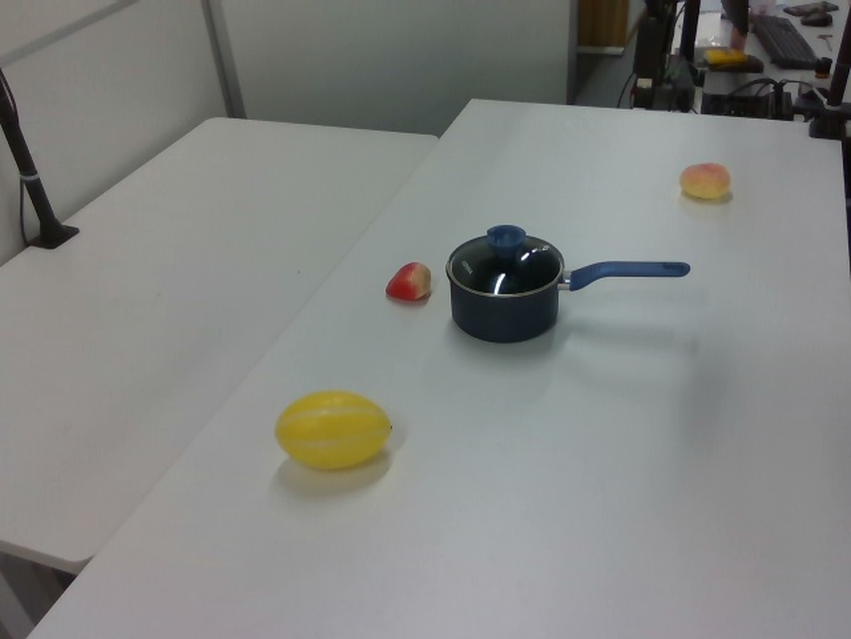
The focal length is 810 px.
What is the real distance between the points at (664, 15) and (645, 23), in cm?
3.4
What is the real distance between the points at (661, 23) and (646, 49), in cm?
3.0
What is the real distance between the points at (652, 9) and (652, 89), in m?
0.087
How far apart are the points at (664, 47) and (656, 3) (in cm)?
4.9
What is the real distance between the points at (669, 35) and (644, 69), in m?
0.058
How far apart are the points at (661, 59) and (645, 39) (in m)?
0.044
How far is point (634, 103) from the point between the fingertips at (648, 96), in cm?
5.0
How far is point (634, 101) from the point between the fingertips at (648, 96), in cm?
5.1
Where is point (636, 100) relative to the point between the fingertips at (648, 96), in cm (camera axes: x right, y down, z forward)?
-2.5, 1.6, -4.1
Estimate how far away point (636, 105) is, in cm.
94.8
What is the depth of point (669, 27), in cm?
92.3
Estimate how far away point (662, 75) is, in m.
1.014
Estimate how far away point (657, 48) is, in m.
0.891
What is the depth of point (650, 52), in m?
0.895
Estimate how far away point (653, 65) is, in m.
0.900
